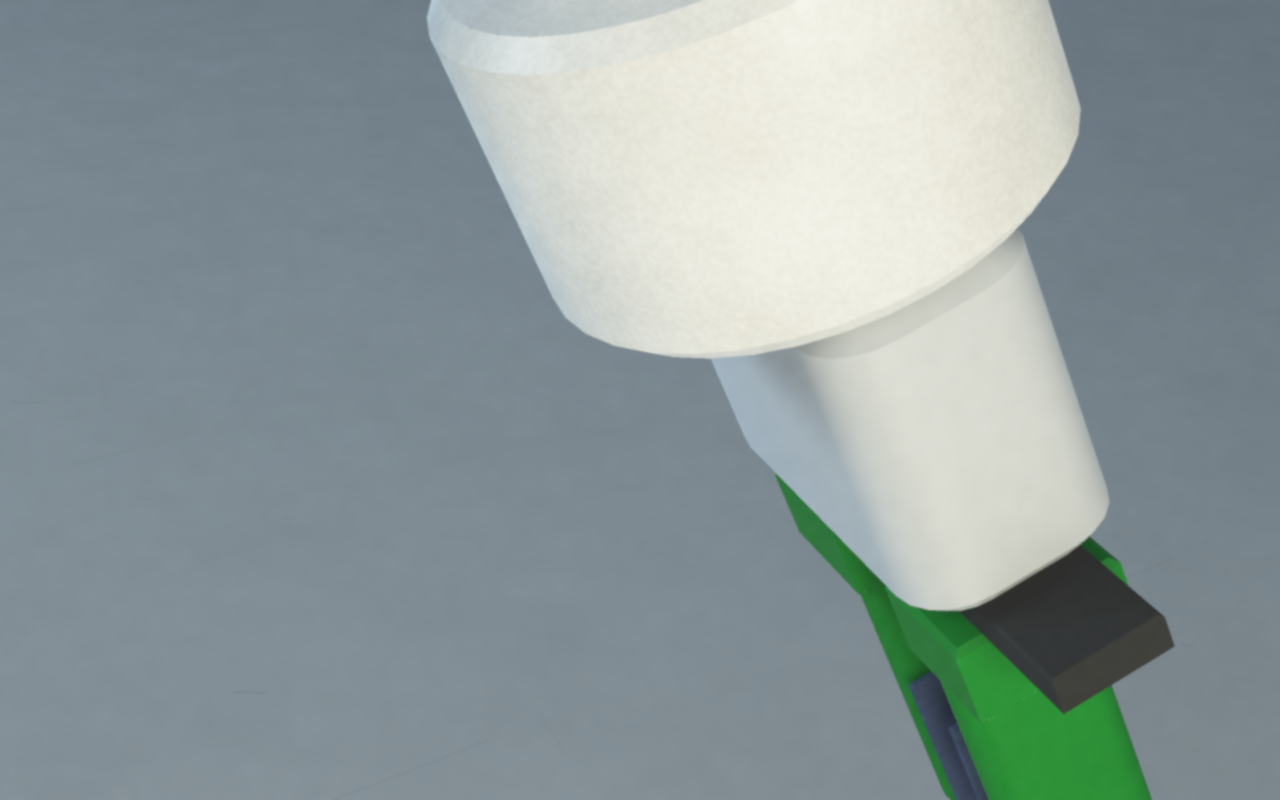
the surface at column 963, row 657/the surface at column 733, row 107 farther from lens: the surface at column 963, row 657
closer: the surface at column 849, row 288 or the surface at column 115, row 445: the surface at column 849, row 288
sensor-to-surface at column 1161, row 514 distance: 1.087 metres
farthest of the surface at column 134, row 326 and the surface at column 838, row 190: the surface at column 134, row 326
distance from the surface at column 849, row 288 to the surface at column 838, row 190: 0.013 metres
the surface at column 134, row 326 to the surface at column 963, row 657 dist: 1.062 metres
